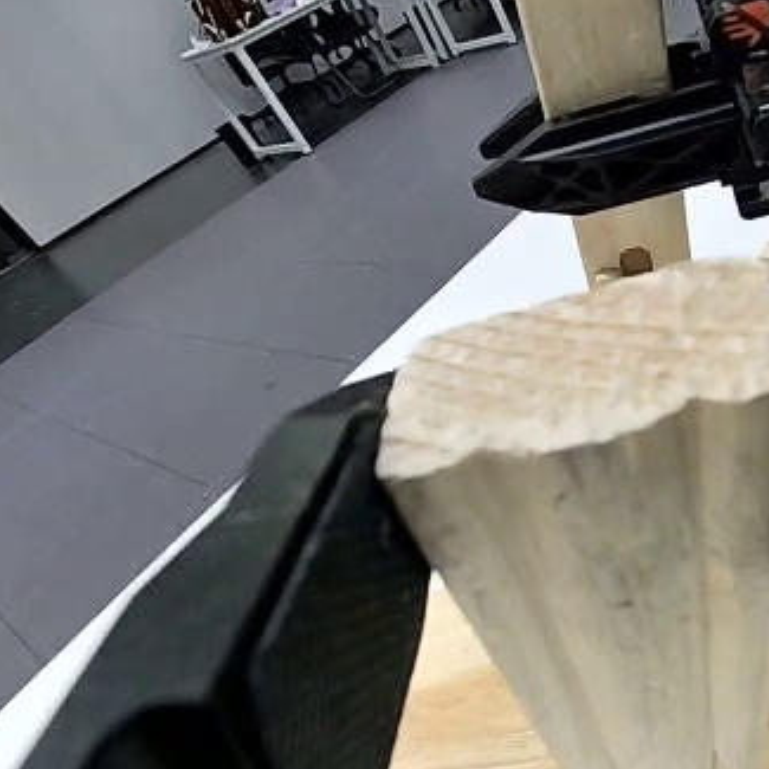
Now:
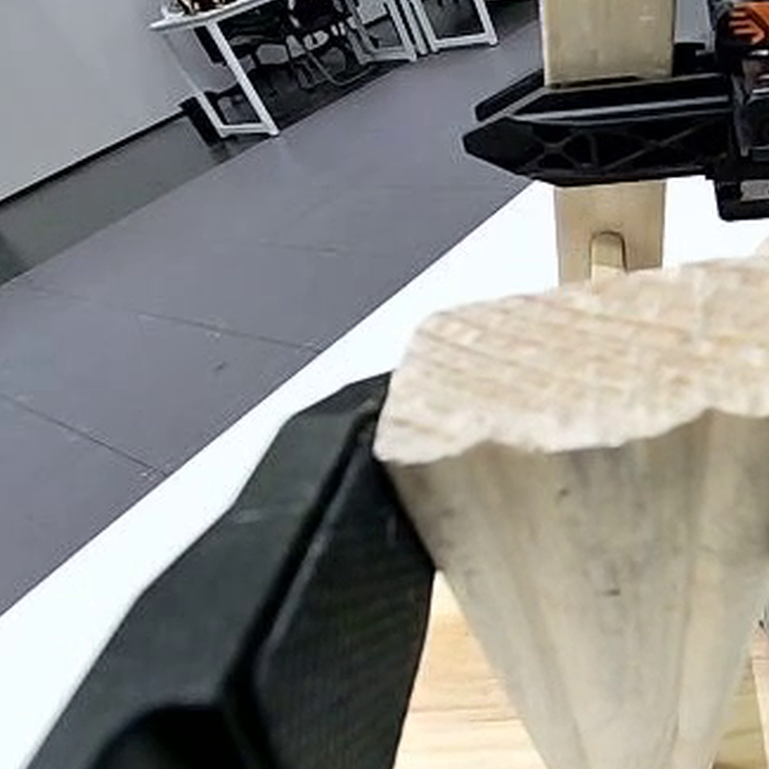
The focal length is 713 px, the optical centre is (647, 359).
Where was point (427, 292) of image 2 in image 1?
[441, 312]
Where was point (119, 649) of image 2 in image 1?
on the gripper
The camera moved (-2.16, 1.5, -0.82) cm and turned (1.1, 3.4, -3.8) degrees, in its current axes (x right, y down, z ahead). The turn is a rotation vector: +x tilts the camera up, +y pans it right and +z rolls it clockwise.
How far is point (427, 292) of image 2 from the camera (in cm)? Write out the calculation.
Same point in image 1: (441, 312)
Lens distortion: small
Corrected for the turn = (441, 312) rotated by (-1.1, -3.4, 3.8) degrees = (398, 310)
Disparity in x = 398 - 427 = -29 px
Pixels from centre = 398 - 647 = -249 px
Depth = (focal length * move right - pixels from centre * move ahead) / disparity = (713 * (-2.16) - (-249) * (-0.82)) / (-29) = (-1540.08 - 204.18) / (-29) = -1744.26 / (-29) = 60.1 cm
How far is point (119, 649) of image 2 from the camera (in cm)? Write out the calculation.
Same point in image 1: it moves with the camera, so can't triangulate
Depth ~ 5.4 cm
